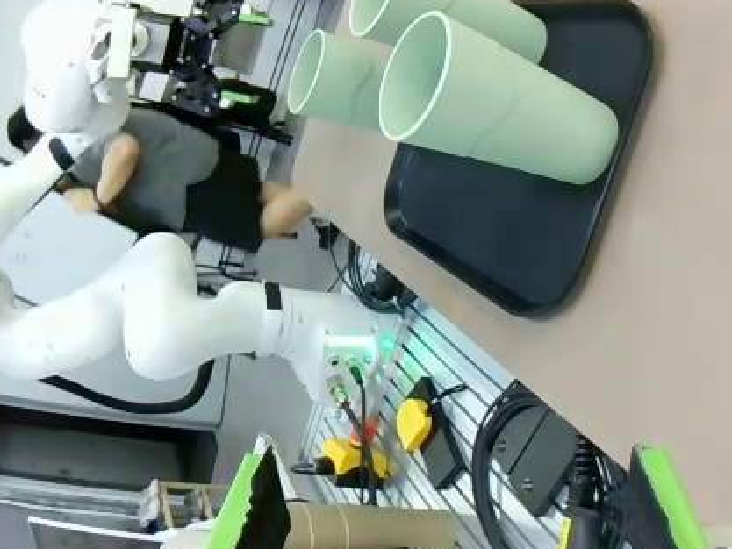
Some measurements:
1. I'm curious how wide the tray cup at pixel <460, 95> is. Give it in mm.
70mm
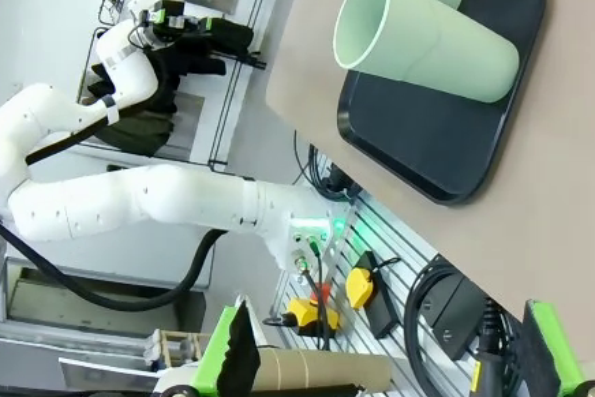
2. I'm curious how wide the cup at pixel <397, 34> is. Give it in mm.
69mm
